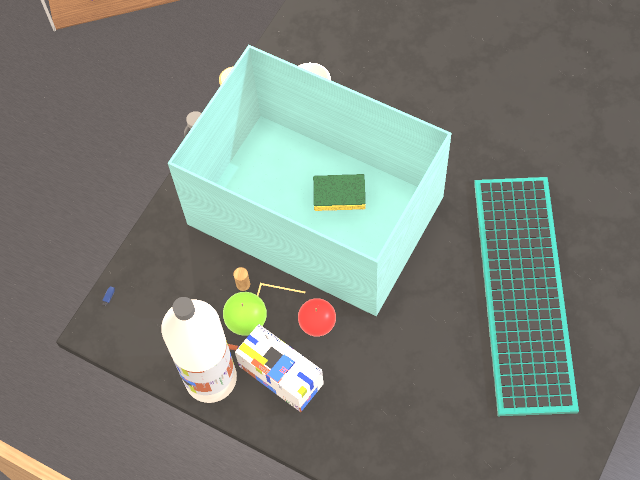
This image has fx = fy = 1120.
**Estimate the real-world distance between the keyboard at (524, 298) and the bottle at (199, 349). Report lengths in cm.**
58 cm

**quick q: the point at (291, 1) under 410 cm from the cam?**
yes

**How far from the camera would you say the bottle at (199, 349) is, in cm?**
165 cm

